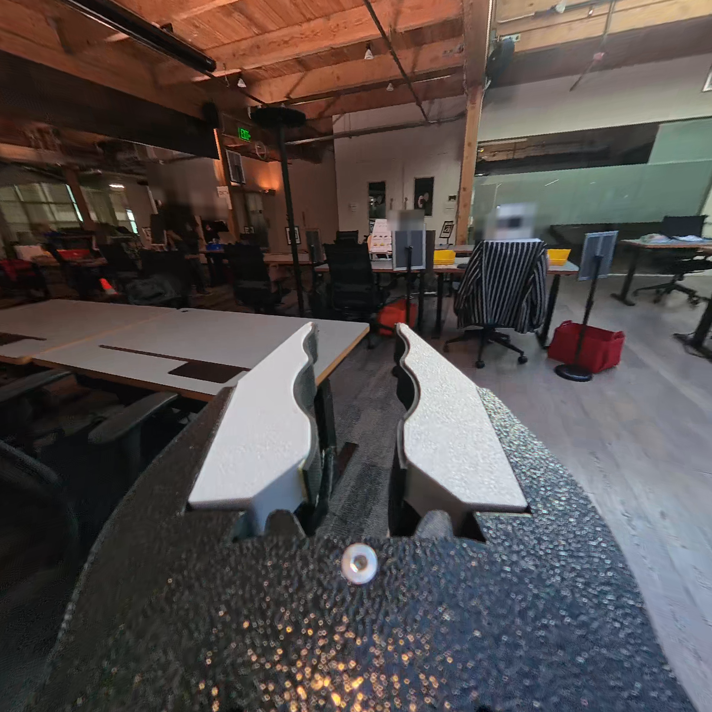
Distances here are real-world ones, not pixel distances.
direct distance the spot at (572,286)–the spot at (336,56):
5.25 m
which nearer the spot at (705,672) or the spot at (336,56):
the spot at (705,672)
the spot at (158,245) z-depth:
4.61 m
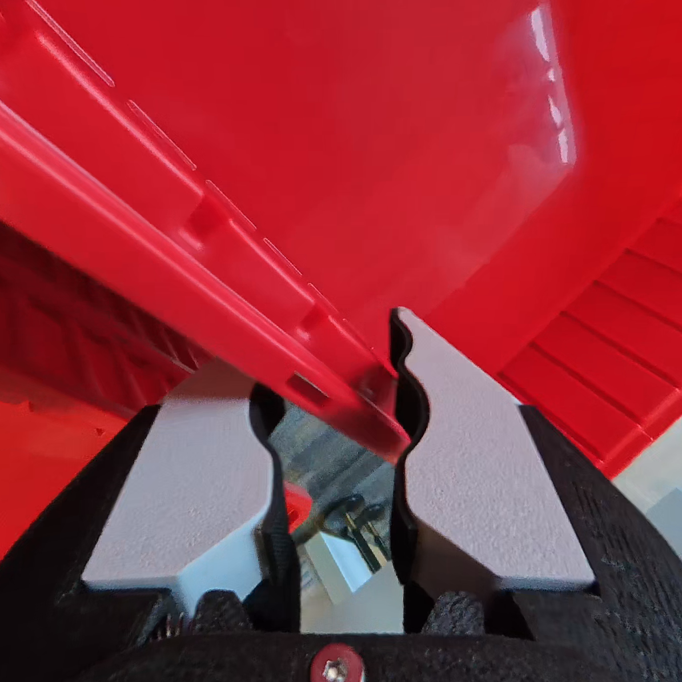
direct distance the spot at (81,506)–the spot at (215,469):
0.02 m
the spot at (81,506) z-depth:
0.07 m
